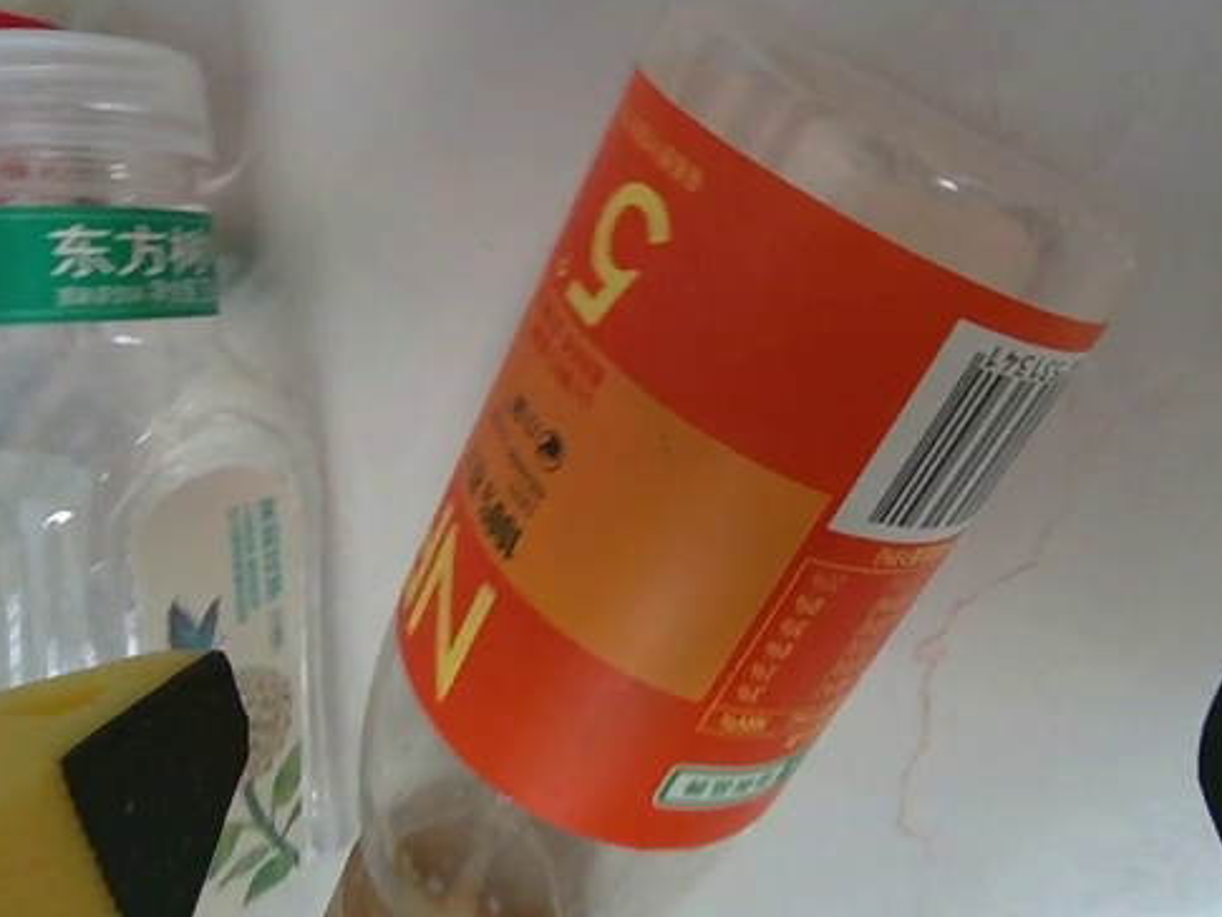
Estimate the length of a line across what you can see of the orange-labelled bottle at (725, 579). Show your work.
True span ≈ 5.2 cm
Endpoints: (464, 449), (874, 654)
Span in pixels = √((874 - 464)² + (654 - 449)²) = 458 px
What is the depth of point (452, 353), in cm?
17.9
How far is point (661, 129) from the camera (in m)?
0.092
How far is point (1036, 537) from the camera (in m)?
0.139
